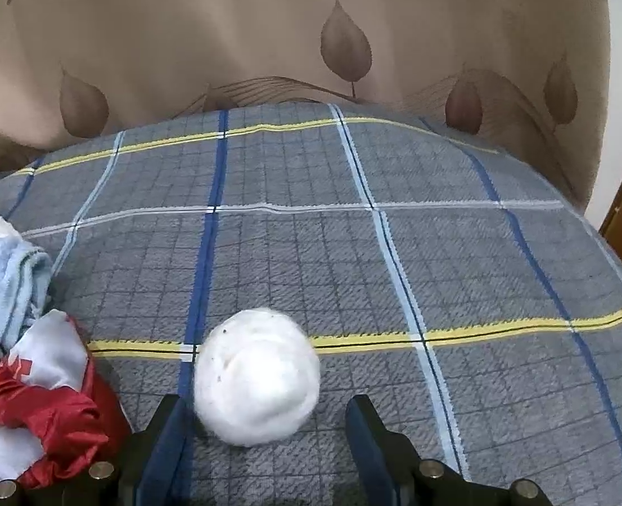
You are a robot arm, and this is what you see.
Which is further off, pixel (118, 45) or the white fluffy ball near (257, 378)? Between the white fluffy ball near (257, 378) and pixel (118, 45), the one that lies farther from the camera is pixel (118, 45).
Looking at this photo, what's the depth of pixel (253, 260)? Pixel (253, 260) is at a depth of 6.9 inches.
Looking at this photo, what's the depth of pixel (212, 135)? Looking through the camera, pixel (212, 135) is about 10.8 inches away.
